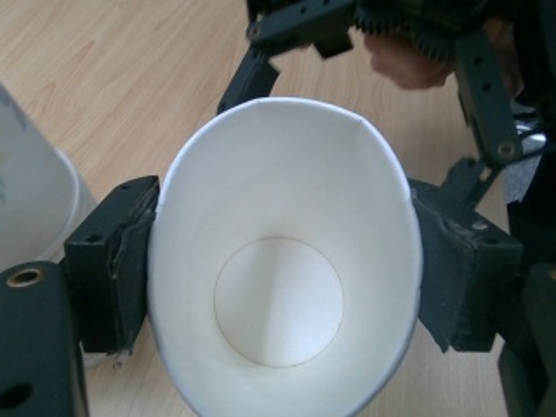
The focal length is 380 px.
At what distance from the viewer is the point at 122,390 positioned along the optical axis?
0.190 meters

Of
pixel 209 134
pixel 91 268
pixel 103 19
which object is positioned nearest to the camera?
pixel 91 268

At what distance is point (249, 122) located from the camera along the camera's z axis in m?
0.096

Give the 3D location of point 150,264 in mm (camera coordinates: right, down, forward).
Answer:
(-30, 13, 86)

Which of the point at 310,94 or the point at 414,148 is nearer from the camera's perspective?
the point at 414,148

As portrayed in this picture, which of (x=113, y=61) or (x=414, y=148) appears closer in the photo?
(x=414, y=148)

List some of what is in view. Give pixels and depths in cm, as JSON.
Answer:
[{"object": "cup", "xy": [284, 278], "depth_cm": 13.6}]

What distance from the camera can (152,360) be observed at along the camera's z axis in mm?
199

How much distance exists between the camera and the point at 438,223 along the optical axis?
0.272 ft

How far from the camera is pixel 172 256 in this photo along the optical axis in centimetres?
9.6

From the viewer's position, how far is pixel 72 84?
32.8 centimetres

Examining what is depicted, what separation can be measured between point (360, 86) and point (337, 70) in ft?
0.095

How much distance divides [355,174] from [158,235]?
0.175 ft

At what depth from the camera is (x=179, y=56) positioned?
14.14 inches

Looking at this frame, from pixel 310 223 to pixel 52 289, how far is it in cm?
8.3

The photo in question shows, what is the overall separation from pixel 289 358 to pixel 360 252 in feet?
0.134

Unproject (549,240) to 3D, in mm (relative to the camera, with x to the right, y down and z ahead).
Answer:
(251, 30, 365)

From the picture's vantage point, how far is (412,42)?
163 mm
